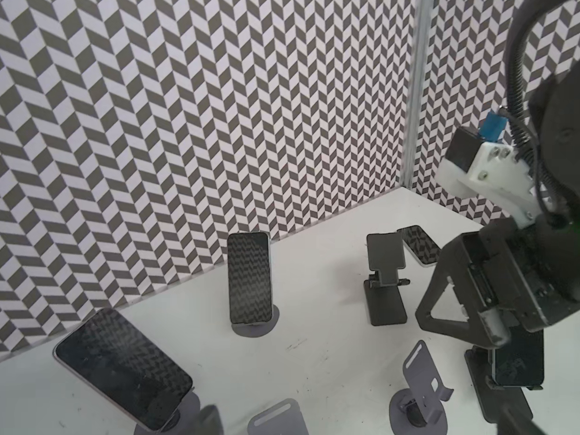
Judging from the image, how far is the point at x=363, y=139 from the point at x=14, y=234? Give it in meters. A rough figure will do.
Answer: 0.72 m
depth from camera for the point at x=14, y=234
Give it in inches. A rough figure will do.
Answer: 23 in
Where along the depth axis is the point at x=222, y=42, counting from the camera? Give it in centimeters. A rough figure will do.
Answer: 60 cm
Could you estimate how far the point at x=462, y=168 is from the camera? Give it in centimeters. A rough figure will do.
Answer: 22 cm
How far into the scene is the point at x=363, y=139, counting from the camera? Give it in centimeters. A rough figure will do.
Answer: 85 cm
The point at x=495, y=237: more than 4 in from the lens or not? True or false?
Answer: True
